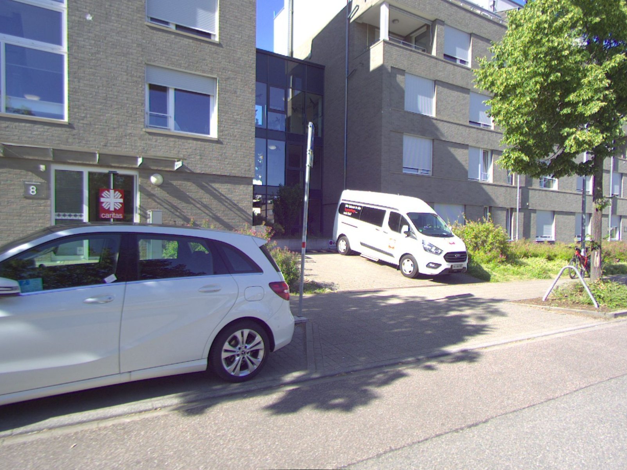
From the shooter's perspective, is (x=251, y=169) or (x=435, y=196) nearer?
(x=251, y=169)

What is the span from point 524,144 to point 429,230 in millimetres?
3265

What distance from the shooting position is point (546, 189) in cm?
2468

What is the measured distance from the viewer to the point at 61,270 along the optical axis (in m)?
3.12

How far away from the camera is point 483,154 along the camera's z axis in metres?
22.1

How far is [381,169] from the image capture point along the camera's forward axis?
17.8 m

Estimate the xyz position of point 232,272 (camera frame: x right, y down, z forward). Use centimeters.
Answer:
(-84, 38, 401)

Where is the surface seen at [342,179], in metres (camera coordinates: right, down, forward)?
(1.49, -2.76, 19.96)

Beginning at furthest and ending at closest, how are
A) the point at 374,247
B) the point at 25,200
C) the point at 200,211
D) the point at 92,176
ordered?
the point at 92,176
the point at 374,247
the point at 200,211
the point at 25,200

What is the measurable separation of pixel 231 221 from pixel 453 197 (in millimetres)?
12916

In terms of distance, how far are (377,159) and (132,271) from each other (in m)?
15.6

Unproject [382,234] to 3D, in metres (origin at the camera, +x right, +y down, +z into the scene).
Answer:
(2.24, -0.03, 12.56)

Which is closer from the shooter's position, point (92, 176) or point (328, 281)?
point (328, 281)

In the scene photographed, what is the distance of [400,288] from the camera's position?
9.79 m

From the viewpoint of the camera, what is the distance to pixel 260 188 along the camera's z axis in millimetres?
20162

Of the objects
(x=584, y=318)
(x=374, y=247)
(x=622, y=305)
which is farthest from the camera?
(x=374, y=247)

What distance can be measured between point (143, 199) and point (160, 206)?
1.60 feet

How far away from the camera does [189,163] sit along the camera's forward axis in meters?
11.4

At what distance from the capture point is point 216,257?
395 cm

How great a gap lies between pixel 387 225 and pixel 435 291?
11.4 ft

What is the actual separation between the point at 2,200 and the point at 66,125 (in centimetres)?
233

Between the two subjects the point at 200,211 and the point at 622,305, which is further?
the point at 200,211

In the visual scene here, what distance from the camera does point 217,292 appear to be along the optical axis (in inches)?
149
